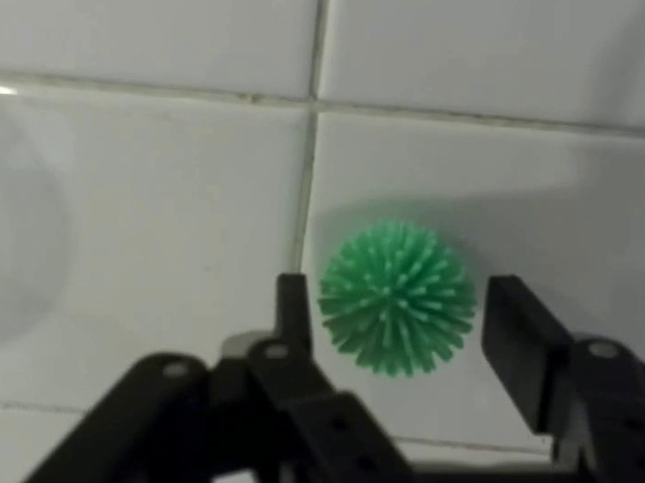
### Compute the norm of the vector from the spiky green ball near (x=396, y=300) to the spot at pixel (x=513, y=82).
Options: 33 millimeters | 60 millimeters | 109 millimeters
60 millimeters

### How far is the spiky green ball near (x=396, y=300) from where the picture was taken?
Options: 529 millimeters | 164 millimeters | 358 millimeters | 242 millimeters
164 millimeters

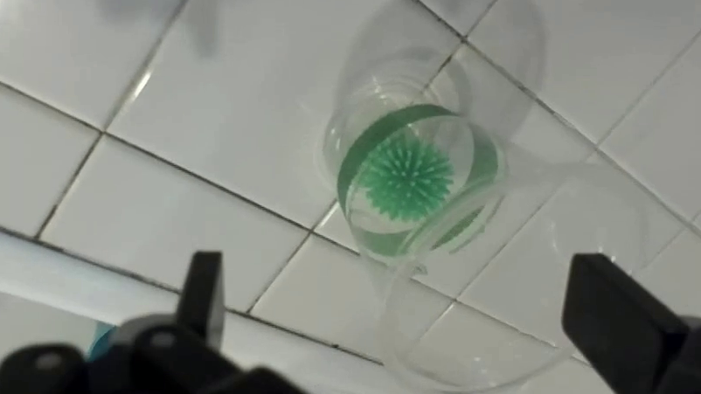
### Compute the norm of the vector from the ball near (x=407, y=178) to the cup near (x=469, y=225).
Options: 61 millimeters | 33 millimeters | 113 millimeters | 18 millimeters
61 millimeters

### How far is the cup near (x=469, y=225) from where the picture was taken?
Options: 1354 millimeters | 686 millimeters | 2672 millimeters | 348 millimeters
348 millimeters

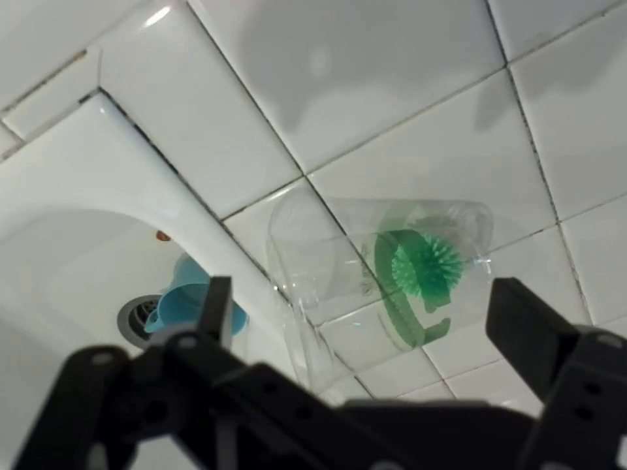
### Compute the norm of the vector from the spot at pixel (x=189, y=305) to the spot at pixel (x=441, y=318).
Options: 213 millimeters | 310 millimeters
310 millimeters

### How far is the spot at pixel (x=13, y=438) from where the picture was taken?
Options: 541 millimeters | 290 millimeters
541 millimeters

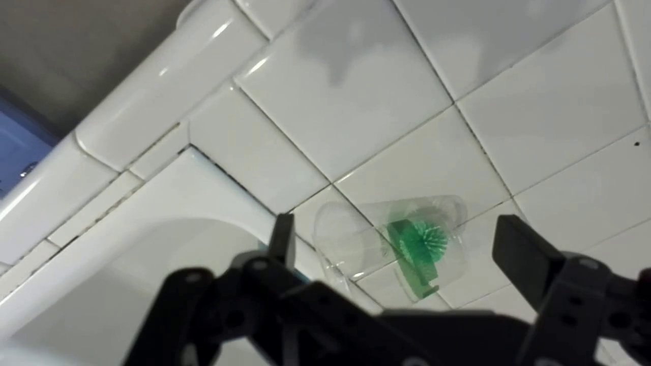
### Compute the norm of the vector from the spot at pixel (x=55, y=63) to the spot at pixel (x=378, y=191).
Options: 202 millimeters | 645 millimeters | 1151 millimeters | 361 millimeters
1151 millimeters

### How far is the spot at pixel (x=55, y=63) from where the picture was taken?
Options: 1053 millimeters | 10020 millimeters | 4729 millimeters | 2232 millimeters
1053 millimeters

